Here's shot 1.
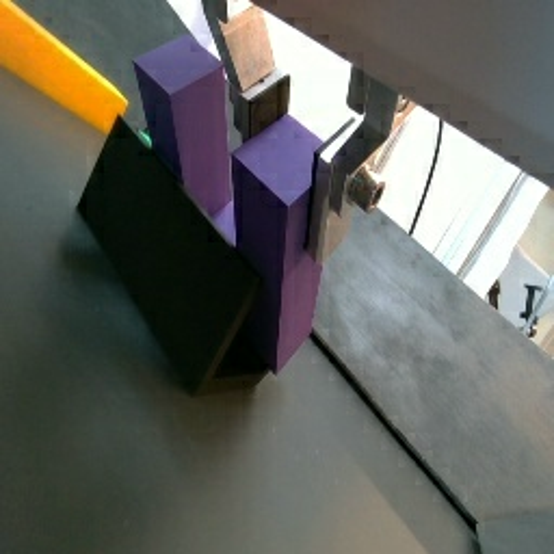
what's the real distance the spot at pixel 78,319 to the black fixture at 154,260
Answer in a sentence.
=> The estimated distance from the black fixture at 154,260 to the spot at pixel 78,319 is 4.3 centimetres.
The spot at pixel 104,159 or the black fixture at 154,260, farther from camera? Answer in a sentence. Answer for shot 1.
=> For the spot at pixel 104,159 versus the black fixture at 154,260, the deeper object is the spot at pixel 104,159.
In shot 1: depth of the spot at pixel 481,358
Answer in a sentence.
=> The camera is separated from the spot at pixel 481,358 by 37.0 centimetres.
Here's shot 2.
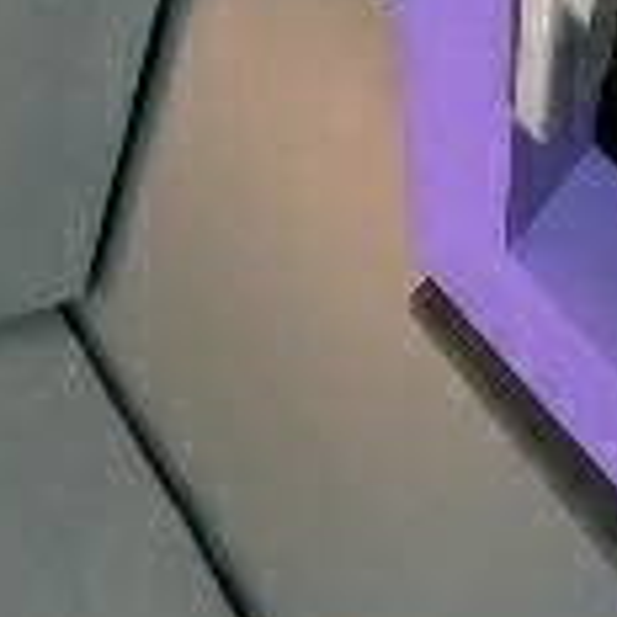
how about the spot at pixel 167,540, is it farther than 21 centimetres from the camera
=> yes
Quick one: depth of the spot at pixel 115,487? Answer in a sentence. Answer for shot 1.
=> In camera coordinates, the spot at pixel 115,487 has a depth of 9.2 centimetres.
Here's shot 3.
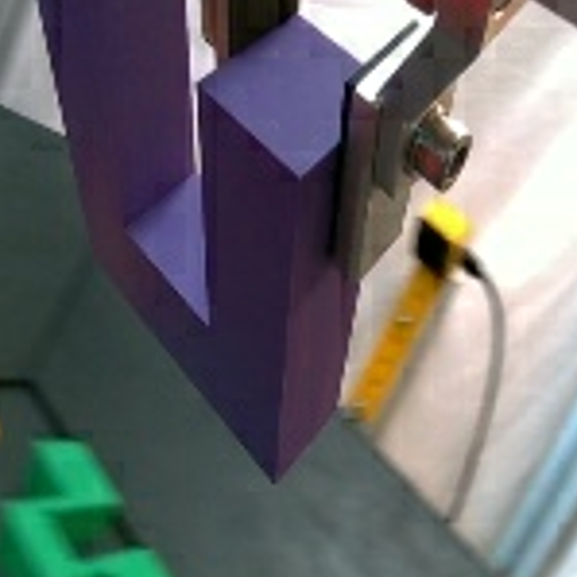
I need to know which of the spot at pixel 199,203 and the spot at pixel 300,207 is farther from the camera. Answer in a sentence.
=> Comparing the spot at pixel 300,207 and the spot at pixel 199,203, the more distant object is the spot at pixel 199,203.
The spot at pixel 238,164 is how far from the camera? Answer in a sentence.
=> Along the camera's viewing axis, the spot at pixel 238,164 is 12.8 centimetres out.
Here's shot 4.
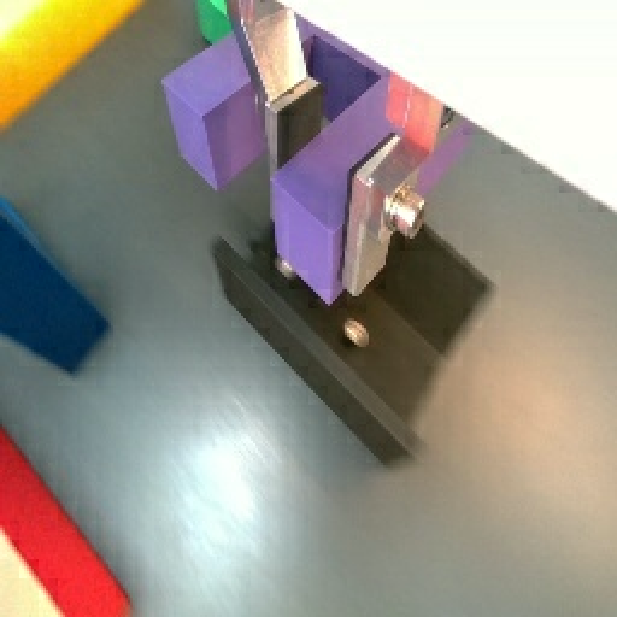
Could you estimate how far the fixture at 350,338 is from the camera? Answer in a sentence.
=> The z-distance from the camera to the fixture at 350,338 is 21.4 centimetres.
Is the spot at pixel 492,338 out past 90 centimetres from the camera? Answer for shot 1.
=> no
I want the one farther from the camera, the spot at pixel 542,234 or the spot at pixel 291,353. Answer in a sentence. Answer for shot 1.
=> In terms of distance to the camera, between the spot at pixel 542,234 and the spot at pixel 291,353 the larger belongs to the spot at pixel 542,234.
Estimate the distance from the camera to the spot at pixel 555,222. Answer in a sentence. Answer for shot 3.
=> The distance from the camera to the spot at pixel 555,222 comes out to 56.6 centimetres.
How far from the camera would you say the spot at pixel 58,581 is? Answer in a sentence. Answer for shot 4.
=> The spot at pixel 58,581 lies at roughly 14.9 centimetres from the camera.
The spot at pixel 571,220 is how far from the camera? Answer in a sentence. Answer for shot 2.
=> The camera sees the spot at pixel 571,220 at a depth of 17.3 centimetres.
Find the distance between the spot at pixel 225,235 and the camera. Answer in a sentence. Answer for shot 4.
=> Seen from the camera, the spot at pixel 225,235 lies at a depth of 24.2 centimetres.
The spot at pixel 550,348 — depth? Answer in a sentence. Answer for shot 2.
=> The estimated depth of the spot at pixel 550,348 from the camera is 17.6 centimetres.
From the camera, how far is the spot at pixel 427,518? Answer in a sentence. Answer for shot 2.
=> The z-distance from the camera to the spot at pixel 427,518 is 26.8 centimetres.
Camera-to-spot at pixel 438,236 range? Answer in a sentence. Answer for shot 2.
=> The camera is separated from the spot at pixel 438,236 by 19.4 centimetres.
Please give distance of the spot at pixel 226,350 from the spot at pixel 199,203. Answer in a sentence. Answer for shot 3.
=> The distance of the spot at pixel 226,350 from the spot at pixel 199,203 is about 4.7 centimetres.
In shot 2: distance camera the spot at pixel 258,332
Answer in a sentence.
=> The distance from the camera to the spot at pixel 258,332 is 31.1 centimetres.
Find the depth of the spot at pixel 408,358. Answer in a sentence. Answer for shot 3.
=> Seen from the camera, the spot at pixel 408,358 lies at a depth of 61.7 centimetres.
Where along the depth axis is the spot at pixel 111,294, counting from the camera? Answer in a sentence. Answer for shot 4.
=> The range from the camera to the spot at pixel 111,294 is 22.8 centimetres.
